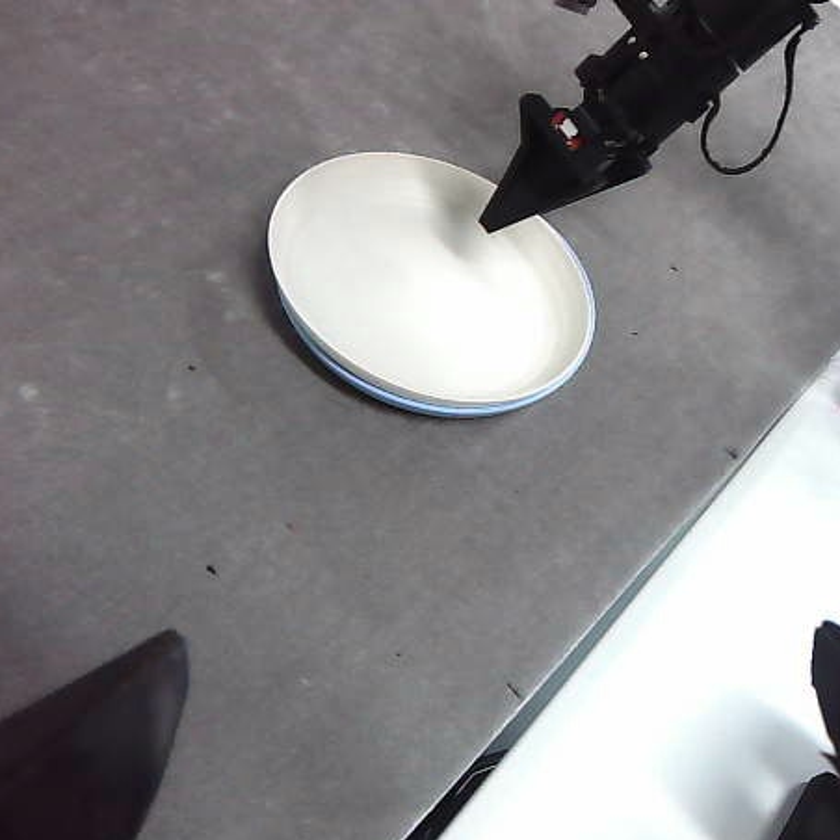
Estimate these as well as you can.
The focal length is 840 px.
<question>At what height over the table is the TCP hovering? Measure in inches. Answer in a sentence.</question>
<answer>The tips are 11.3 inches up.</answer>
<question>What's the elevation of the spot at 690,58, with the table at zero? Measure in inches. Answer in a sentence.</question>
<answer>Its height is 6.5 inches.</answer>
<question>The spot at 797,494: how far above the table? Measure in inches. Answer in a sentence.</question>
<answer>It's 0.0 inches up.</answer>
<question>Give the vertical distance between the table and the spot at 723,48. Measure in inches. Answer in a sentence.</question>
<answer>It's 7.0 inches up.</answer>
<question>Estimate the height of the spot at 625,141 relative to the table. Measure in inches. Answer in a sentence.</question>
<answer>It's 4.3 inches up.</answer>
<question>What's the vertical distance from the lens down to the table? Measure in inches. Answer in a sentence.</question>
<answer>The camera is at 15.8 inches.</answer>
